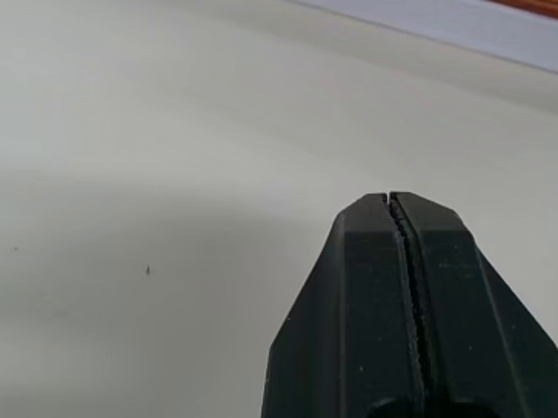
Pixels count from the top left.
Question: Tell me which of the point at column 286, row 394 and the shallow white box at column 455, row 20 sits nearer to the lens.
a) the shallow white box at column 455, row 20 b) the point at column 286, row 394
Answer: b)

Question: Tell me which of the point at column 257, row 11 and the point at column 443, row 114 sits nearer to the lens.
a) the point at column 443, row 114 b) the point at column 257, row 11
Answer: a)

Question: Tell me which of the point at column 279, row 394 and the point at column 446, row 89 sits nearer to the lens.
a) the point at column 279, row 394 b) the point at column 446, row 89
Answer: a)

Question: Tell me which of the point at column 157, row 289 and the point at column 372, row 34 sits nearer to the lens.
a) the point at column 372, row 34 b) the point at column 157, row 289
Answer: b)

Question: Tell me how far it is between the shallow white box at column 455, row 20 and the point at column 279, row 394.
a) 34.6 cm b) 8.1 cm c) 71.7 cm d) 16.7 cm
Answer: d)

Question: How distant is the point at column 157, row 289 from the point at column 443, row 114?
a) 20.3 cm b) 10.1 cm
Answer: b)

